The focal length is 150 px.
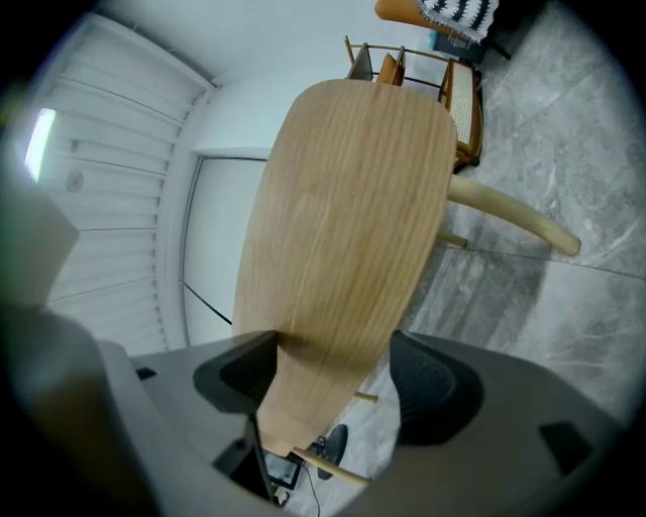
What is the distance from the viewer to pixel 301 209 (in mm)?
79

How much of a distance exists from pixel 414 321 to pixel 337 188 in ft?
2.902

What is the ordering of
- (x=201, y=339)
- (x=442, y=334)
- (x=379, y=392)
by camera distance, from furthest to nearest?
(x=201, y=339)
(x=379, y=392)
(x=442, y=334)

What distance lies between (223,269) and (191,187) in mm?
1243

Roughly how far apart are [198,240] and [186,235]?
1.181 ft

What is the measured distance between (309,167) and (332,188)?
0.062 ft

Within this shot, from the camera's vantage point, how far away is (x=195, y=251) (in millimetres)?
1615

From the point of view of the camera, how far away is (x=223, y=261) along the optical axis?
4.814 feet

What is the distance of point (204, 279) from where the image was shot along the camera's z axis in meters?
1.606

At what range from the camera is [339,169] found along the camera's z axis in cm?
7.1

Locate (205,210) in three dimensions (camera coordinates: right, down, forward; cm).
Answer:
(-144.8, -57.1, 149.1)

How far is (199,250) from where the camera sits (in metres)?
1.584

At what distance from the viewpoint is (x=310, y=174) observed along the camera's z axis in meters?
0.076

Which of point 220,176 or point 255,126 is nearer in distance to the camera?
point 255,126

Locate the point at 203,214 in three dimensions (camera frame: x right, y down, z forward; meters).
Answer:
(-1.490, -0.529, 1.507)

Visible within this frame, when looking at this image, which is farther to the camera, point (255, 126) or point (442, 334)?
point (255, 126)

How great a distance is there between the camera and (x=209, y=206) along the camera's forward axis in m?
1.465
